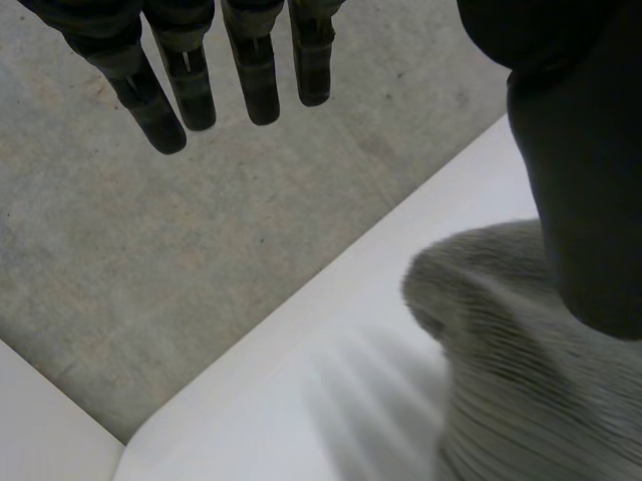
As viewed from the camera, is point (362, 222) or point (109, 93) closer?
point (109, 93)

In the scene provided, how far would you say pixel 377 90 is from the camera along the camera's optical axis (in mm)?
637

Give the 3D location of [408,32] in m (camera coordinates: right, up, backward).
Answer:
(0.142, 0.345, -0.638)

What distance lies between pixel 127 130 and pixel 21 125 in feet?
0.424

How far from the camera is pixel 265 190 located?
0.610 m

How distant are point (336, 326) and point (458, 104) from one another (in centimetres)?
46.1

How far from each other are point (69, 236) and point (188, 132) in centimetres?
22.1

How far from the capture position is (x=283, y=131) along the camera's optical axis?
60.6cm

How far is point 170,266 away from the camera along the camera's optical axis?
58.7cm

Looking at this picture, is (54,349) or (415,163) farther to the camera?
(415,163)

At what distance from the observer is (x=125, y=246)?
1.861 ft

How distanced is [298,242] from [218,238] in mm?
125

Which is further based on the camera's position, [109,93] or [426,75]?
[426,75]

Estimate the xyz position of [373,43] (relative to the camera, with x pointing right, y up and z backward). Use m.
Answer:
(0.082, 0.320, -0.625)

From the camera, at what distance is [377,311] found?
41.8 cm

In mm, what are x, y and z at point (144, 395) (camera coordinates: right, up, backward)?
(-273, -234, -602)

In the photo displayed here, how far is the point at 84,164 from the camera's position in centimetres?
54.1

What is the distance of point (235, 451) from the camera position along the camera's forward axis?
1.211 ft

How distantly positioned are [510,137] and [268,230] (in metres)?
0.395

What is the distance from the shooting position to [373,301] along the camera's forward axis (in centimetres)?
44.4

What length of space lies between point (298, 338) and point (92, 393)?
0.343 m
